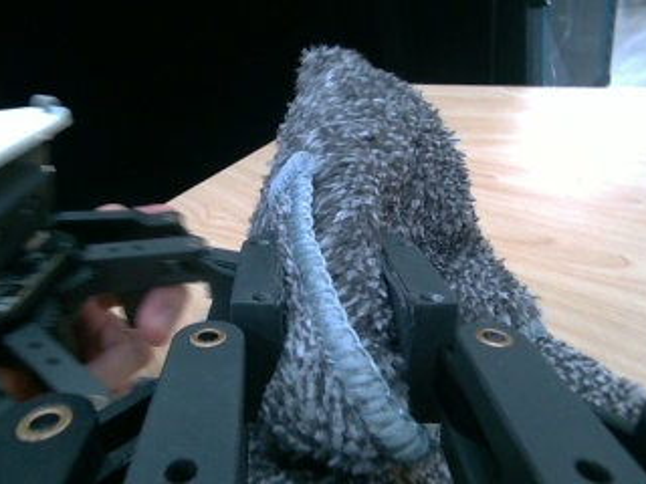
Q1. Of the two, the point at <388, 388> and the point at <297, 184>, which is closest to the camera?
A1. the point at <388, 388>

Q2. How far is the point at <519, 236> from where the picture was taken? Round it.
A2. 30 centimeters

Q3. I want to know how far the point at <624, 156> is from the camera. Round it.
A3. 35 centimeters

Q4. How far off is the point at <548, 228> from whoever took this picture? Round it.
A4. 30 centimeters

